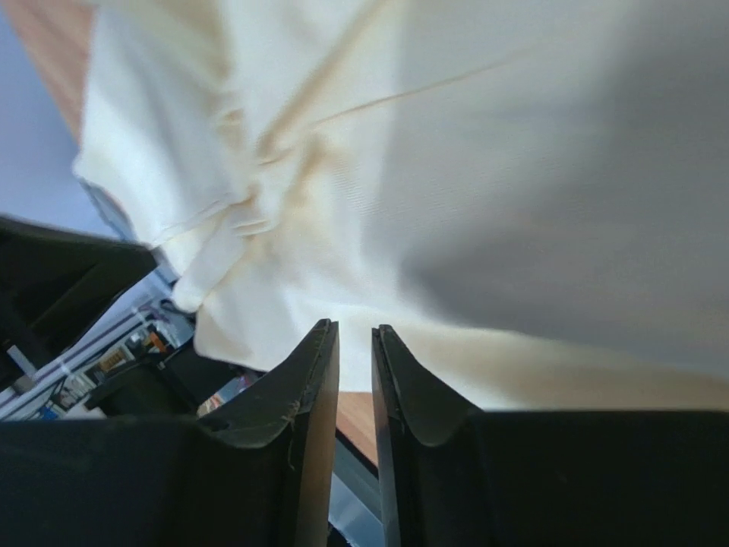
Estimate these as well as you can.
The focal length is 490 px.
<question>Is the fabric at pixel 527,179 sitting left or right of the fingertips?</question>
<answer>Right</answer>
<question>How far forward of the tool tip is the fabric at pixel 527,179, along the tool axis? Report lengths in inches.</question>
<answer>0.4 inches</answer>
